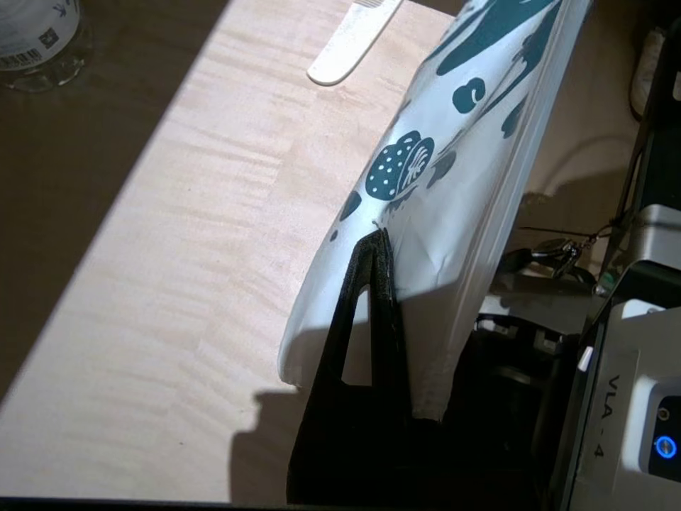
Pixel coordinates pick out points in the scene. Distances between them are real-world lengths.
> Find the distance between point (x=0, y=416) and point (x=555, y=172). Round it.
120 cm.
> Find the distance between point (x=602, y=292) and point (x=33, y=52). Round it.
45 cm.
> Find the distance between point (x=264, y=240) and point (x=624, y=39). Round it.
144 cm.
> how far away is point (x=602, y=292) from the camera in this shot
Round it.
40 cm.
> Can you tell how far point (x=630, y=243) is from the camera? Round it.
38 cm.
> Which one is more distant from the lens: point (x=624, y=39) or point (x=33, y=52)?
Point (x=624, y=39).
> Of the two, point (x=0, y=416) and point (x=555, y=172), which one is farther back?
Point (x=555, y=172).
